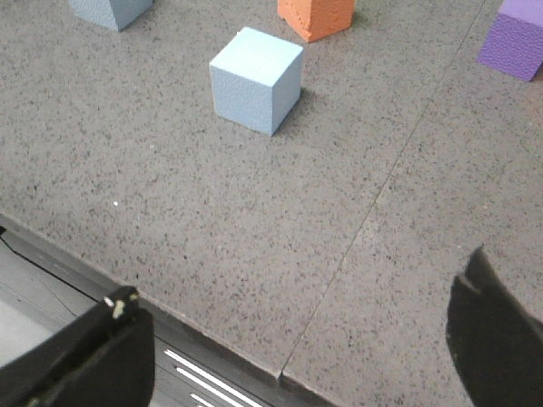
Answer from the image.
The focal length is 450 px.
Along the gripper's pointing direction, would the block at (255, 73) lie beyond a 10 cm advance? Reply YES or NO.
YES

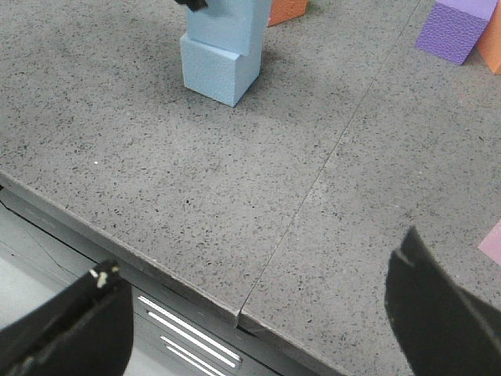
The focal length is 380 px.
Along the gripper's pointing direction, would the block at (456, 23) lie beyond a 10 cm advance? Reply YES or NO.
YES

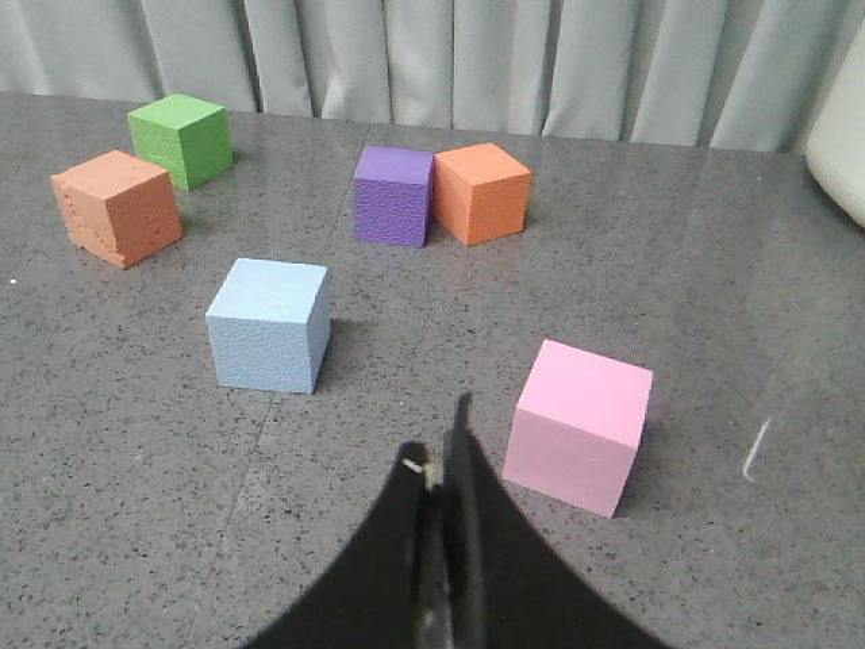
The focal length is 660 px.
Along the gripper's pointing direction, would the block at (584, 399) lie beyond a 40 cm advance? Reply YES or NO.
NO

